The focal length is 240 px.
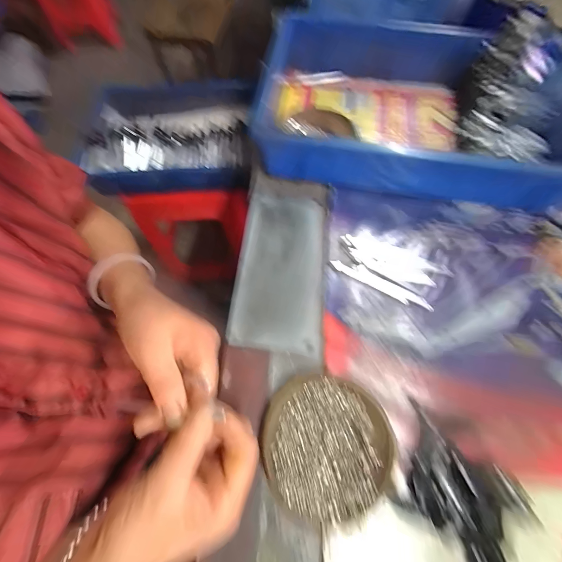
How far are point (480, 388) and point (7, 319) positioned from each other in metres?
0.424

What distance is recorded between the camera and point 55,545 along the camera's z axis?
0.590 ft

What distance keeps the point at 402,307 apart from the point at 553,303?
0.180 metres

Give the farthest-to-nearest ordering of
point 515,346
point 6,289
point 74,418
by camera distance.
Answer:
point 515,346 > point 74,418 > point 6,289

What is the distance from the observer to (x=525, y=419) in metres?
0.229

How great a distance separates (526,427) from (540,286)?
0.553ft

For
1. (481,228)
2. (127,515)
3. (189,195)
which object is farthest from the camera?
(189,195)

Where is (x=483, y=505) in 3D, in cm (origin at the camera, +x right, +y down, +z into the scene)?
(16.8, 18.7, 19.8)

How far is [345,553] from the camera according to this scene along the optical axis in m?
0.193

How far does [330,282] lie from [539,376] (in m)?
0.234

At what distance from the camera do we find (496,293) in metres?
0.287

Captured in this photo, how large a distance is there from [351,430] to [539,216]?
0.384 metres

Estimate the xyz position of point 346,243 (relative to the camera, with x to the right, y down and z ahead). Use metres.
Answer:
(0.084, -0.047, 0.304)

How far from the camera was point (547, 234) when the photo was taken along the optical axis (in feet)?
1.049

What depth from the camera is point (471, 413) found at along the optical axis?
235 millimetres

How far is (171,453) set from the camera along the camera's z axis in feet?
0.506

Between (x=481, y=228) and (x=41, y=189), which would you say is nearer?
(x=41, y=189)

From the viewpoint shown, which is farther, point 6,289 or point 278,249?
point 278,249

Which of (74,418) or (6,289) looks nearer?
(6,289)

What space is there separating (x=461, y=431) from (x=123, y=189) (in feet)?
2.242

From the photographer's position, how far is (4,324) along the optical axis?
0.591ft

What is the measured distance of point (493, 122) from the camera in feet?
1.124

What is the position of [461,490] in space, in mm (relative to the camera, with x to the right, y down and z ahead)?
(155, 180, 205)
